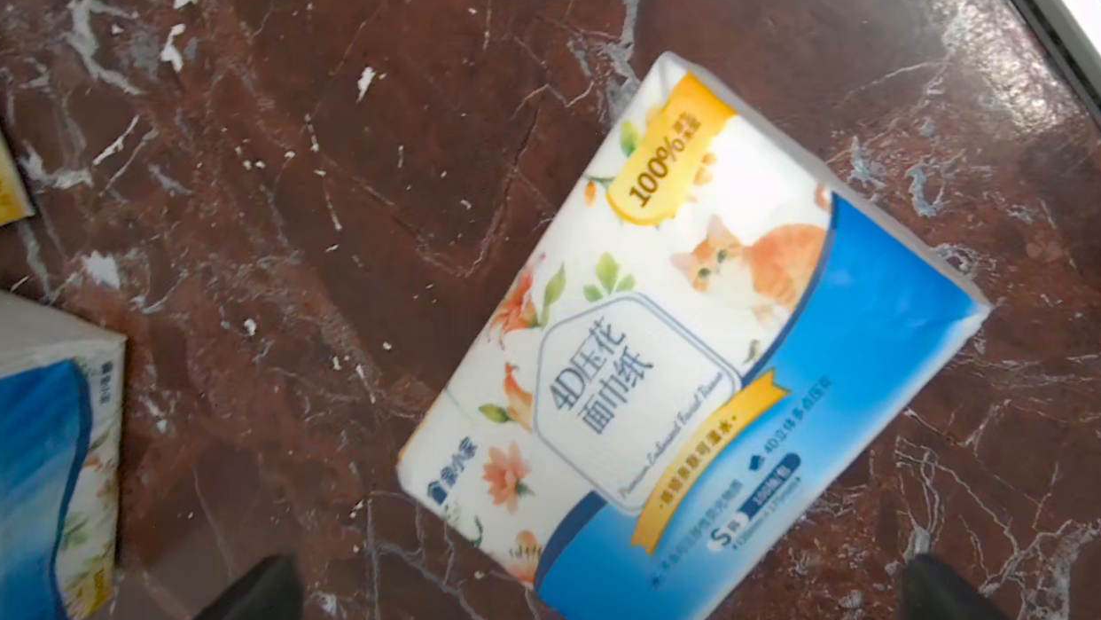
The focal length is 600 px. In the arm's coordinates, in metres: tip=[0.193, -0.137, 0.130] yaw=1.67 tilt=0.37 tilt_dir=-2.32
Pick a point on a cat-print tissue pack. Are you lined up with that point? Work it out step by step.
Cat-print tissue pack: pixel (726, 319)
Going straight down, the gripper lands at: (664, 428)
Gap right in the image: about 0.014 m
Gap up in the image: about 0.026 m
Image right, in the arm's axes = (cos(yaw), sin(yaw)) = (cos(1.67), sin(1.67)) = (-0.099, 0.995)
Image up, in the arm's axes = (-sin(yaw), cos(yaw)) = (-0.995, -0.099)
Move = gap right * image right + gap up * image up = 0.014 * (-0.099, 0.995) + 0.026 * (-0.995, -0.099) = (-0.027, 0.011) m
Target = tip + move = (0.193, -0.137) + (-0.027, 0.011) = (0.166, -0.126) m
Distance to move = sqrt((-0.027)^2 + 0.011^2) = 0.029 m
Lined up (within 0.02 m)? 0.029 >= 0.02, so no
